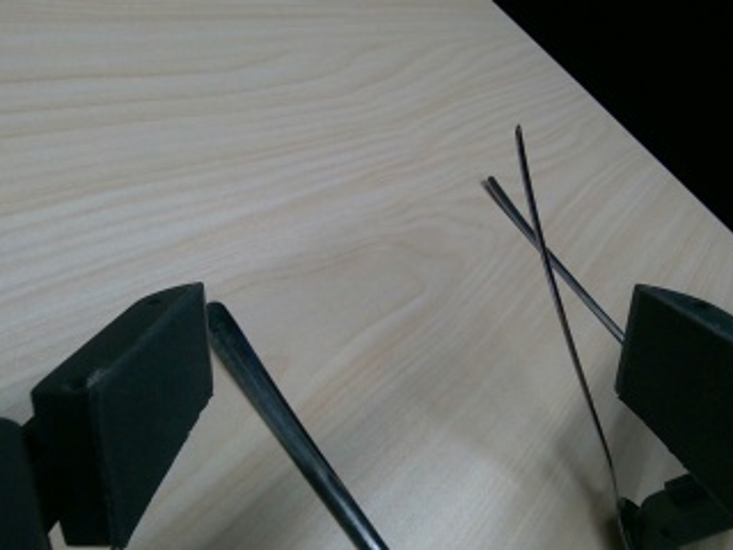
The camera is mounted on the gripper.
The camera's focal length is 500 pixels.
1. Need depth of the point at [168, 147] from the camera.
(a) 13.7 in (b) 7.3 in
(b)
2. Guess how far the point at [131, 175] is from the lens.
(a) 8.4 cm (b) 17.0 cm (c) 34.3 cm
(b)
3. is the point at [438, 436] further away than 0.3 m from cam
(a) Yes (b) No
(b)
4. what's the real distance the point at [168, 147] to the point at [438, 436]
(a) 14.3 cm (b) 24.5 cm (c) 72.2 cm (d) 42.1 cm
(a)
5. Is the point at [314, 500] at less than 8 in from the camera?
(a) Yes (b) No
(a)
